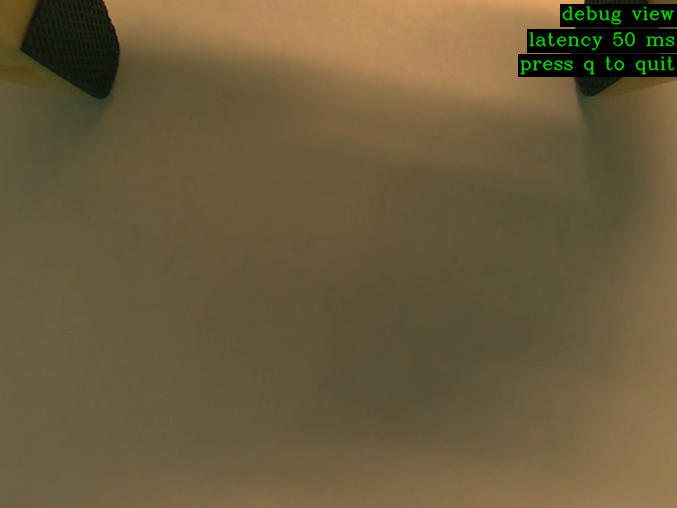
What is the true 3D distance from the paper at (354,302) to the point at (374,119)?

3.5 cm

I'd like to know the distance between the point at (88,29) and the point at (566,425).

10.7 cm

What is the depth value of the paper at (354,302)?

8.4 cm

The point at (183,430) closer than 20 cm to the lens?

yes

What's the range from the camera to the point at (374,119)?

9.1 cm

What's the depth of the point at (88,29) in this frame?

8.5 cm

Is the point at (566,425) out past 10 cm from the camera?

no

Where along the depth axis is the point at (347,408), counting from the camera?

8.0 cm

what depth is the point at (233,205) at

8.8 cm

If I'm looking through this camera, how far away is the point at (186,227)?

8.7 cm

